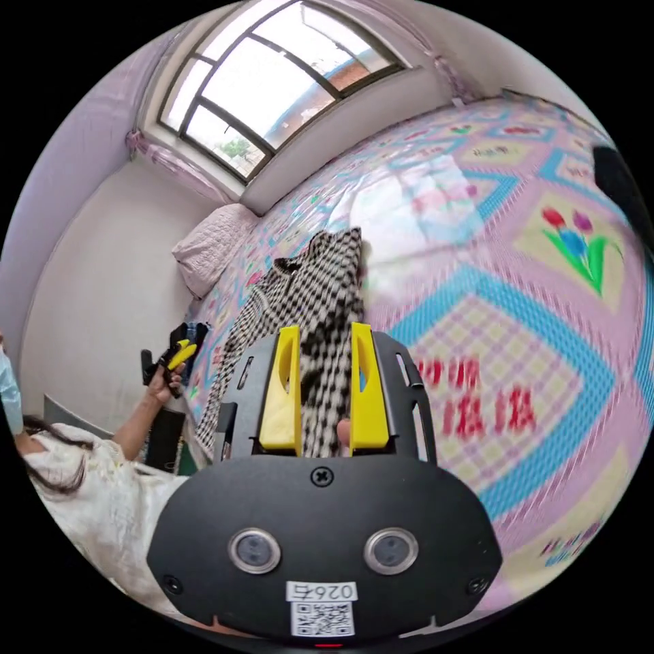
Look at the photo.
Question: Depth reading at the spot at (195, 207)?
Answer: 1.86 m.

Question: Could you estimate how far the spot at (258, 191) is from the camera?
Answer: 1.76 m.

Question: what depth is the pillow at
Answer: 1.73 m.

